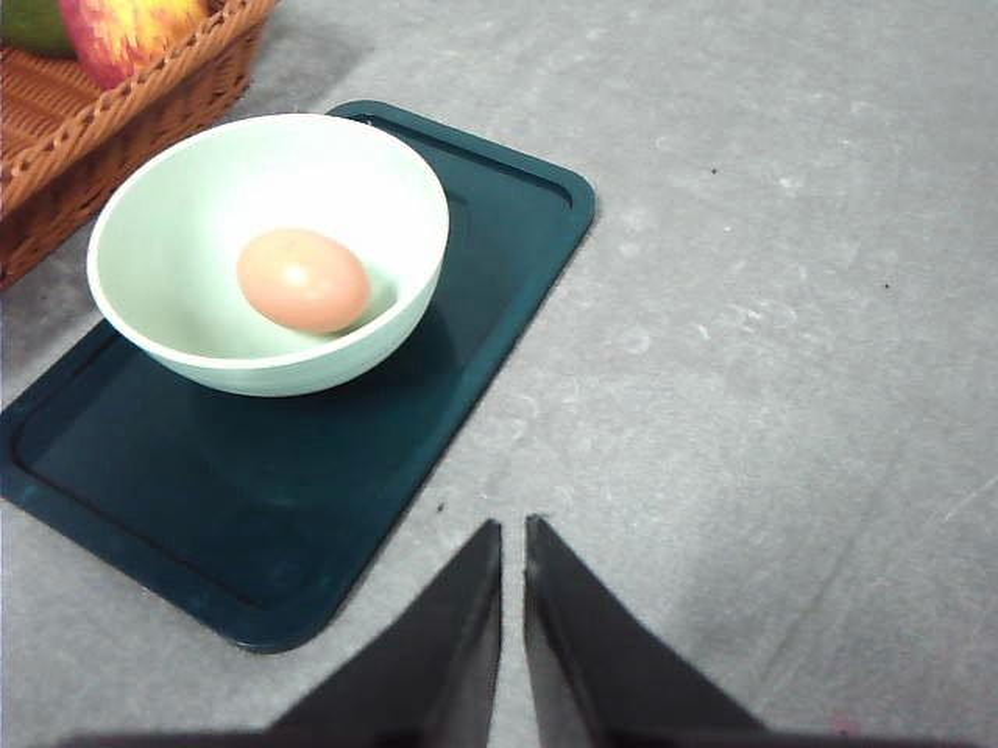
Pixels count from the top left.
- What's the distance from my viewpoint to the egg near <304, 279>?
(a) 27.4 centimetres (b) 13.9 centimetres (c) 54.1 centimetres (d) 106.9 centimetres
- a
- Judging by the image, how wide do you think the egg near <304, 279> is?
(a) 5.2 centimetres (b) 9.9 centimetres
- a
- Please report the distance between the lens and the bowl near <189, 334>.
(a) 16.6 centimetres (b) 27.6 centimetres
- b
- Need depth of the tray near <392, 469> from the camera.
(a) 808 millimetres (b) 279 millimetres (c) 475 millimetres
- b
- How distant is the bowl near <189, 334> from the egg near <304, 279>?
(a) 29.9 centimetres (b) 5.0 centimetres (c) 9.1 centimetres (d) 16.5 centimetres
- b
